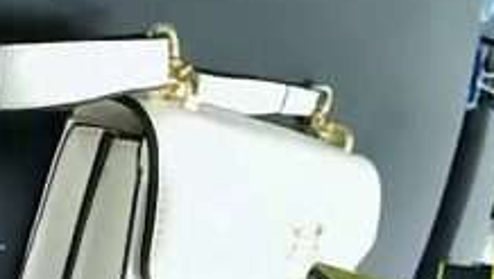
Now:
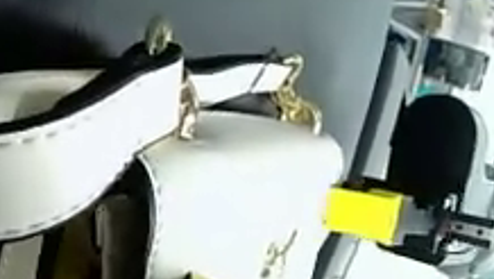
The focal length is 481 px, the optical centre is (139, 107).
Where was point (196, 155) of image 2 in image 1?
[200, 120]
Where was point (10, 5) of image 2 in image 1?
[68, 15]
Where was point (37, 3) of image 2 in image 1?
[87, 15]
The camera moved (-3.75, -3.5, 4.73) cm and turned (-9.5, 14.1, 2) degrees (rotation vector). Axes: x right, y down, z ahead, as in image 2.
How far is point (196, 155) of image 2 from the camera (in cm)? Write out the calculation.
In image 1: (200, 120)
Lens distortion: small
Corrected for the turn = (200, 120) rotated by (9.5, -14.1, -2) degrees = (80, 39)
Shift in x = 80 - 196 = -116 px
Pixels from centre = 80 - 139 = -59 px
Depth = (focal length * move right - pixels from centre * move ahead) / shift = (481 * (-3.75) - (-59) * 4.73) / (-116) = (-1803.75 - (-279.07)) / (-116) = -1524.68 / (-116) = 13.1 cm
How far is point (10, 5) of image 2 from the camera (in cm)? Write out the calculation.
In image 1: (68, 15)
Lens distortion: too large to triangulate
Depth: about 10.1 cm
